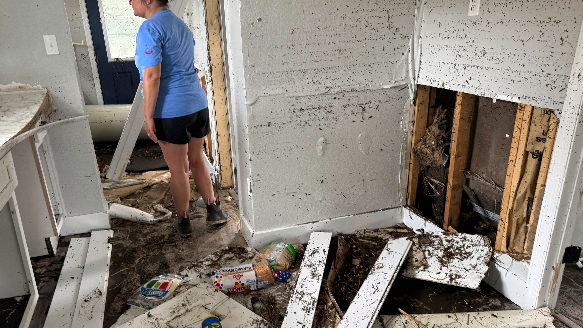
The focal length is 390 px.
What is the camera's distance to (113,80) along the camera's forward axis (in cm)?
462

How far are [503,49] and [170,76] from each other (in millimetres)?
1646

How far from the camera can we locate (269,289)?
2010 millimetres

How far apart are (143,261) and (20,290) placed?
58 cm

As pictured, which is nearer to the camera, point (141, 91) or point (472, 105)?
point (472, 105)

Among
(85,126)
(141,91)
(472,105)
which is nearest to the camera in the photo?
(472,105)

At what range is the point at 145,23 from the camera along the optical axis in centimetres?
198

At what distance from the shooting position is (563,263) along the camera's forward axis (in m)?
1.72

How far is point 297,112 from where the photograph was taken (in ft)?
6.92

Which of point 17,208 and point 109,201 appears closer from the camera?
point 17,208

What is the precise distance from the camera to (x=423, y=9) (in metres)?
2.11

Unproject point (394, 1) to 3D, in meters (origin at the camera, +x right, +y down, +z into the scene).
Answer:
(0.56, -0.88, 2.10)

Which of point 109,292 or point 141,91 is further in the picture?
point 141,91

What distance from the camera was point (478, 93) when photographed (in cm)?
187

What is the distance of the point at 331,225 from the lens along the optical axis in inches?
95.3

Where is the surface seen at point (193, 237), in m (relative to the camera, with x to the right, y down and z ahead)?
(-0.63, 0.47, 2.53)

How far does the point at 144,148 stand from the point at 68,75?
6.89 ft

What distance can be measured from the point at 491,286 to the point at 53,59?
2659 mm

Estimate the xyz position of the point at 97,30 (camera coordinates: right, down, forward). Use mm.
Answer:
(-2199, -1519, 4422)

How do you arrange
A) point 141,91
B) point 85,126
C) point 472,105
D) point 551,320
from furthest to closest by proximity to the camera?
point 141,91 → point 85,126 → point 472,105 → point 551,320

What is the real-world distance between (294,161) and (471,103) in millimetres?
982

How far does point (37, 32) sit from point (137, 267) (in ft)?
4.58

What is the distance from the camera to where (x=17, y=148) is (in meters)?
2.09
